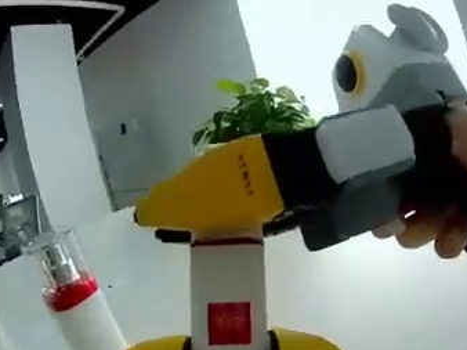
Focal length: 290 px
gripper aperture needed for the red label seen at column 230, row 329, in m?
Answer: 0.015 m
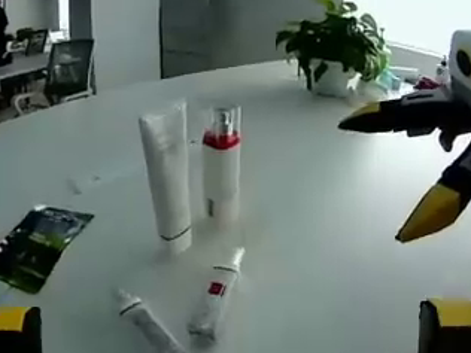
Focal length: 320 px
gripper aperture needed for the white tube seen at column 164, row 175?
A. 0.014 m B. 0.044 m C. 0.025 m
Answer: B
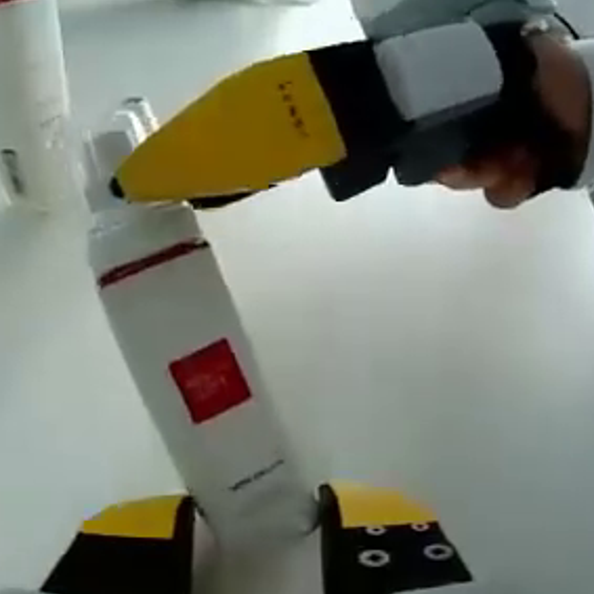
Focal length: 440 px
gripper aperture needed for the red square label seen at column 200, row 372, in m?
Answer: 0.015 m
